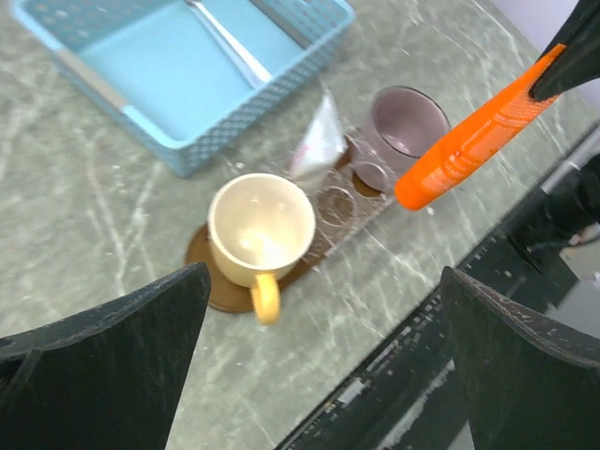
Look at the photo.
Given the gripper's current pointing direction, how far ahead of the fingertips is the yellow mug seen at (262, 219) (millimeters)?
roughly 166mm
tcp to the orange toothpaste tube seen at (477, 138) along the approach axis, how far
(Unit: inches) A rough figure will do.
roughly 4in
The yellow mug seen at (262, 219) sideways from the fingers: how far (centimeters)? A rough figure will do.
7cm left
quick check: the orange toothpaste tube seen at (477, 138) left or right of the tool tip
right
